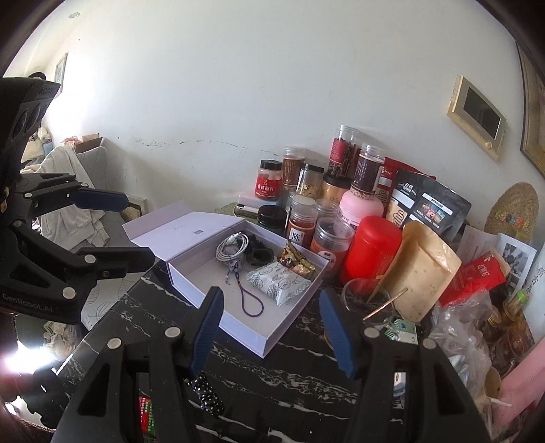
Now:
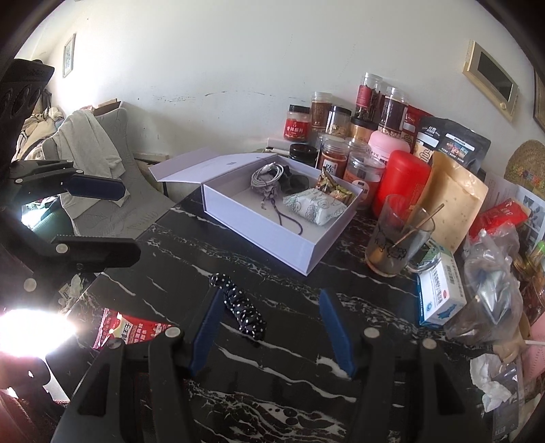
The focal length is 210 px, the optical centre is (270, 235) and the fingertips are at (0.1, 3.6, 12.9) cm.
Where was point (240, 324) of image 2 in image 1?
[201, 403]
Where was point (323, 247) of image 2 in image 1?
[281, 329]
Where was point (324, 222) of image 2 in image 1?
[284, 302]
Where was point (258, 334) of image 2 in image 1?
[216, 413]
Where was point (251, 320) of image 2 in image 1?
[209, 403]
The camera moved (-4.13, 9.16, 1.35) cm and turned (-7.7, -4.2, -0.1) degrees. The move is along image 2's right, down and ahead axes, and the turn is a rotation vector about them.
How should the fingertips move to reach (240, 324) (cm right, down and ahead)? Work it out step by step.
In image 1: (201, 403)
Lens distortion: too large to triangulate
Depth by eye ≈ 21.8 cm
Right of the camera ≈ -3.4 cm
Down from the camera ≈ 10.0 cm
From the fingertips = (right, down, depth) - fingertips = (-3.4, 10.0, 21.8) - (0.1, 3.6, 12.9) = (-3.5, 6.4, 8.9) cm
Between the fingers? no
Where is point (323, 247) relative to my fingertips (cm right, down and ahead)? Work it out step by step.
In image 1: (281, 329)
Lens distortion: too large to triangulate
Depth by eye ≈ 30.2 cm
Right of the camera ≈ 7.8 cm
Down from the camera ≈ 1.8 cm
From the fingertips = (right, down, depth) - fingertips = (7.8, 1.8, 30.2) - (0.1, 3.6, 12.9) = (7.7, -1.8, 17.3) cm
Between the fingers? no
